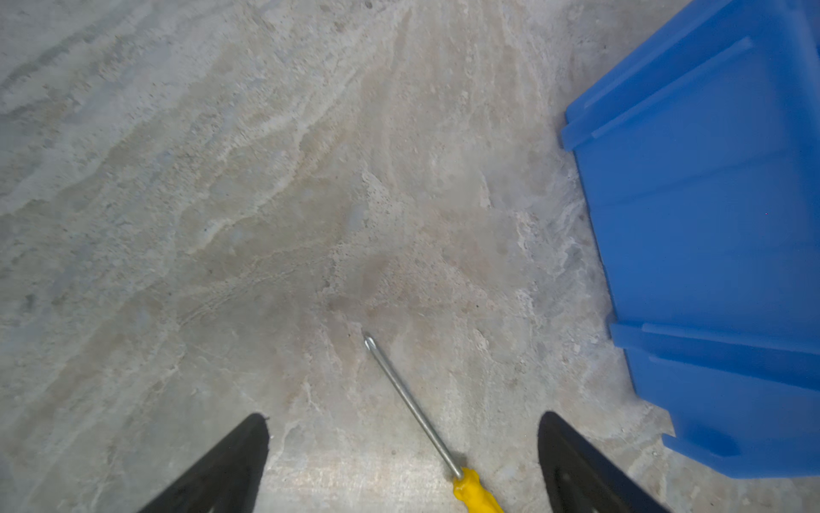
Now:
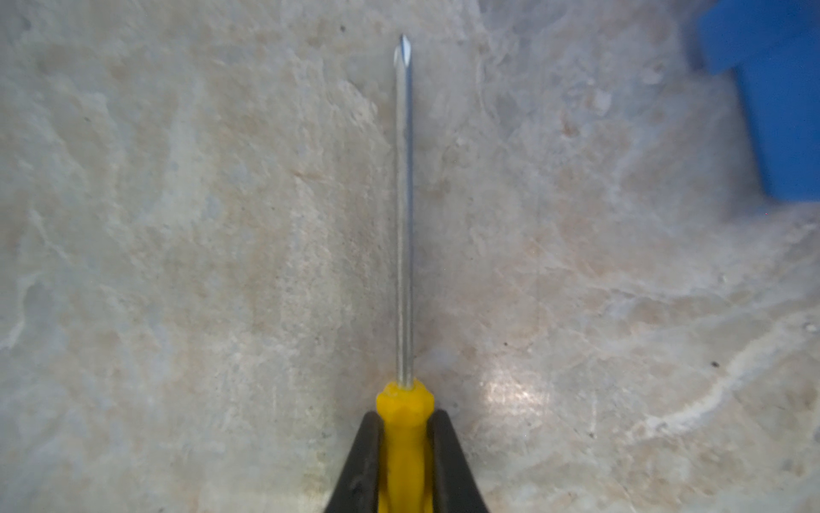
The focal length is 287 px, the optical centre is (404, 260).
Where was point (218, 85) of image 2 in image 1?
[419, 325]
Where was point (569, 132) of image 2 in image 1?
[564, 360]
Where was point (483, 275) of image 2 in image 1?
[529, 426]
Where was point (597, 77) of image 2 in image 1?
[575, 338]
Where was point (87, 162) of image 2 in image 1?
[344, 357]
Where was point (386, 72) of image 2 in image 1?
[494, 327]
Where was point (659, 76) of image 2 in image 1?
[596, 340]
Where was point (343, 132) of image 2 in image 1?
[473, 353]
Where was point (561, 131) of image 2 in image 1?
[562, 360]
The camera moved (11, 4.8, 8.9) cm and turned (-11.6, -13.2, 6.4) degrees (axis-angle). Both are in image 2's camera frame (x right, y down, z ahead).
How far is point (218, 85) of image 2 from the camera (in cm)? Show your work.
Same point in image 1: (419, 325)
Lens distortion: small, but non-square pixels can throw off triangulation
Depth by eye ~ 8.8 cm
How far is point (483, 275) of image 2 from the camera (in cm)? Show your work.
Same point in image 1: (529, 426)
Lens distortion: small, but non-square pixels can throw off triangulation
Depth by eye ~ 9.2 cm
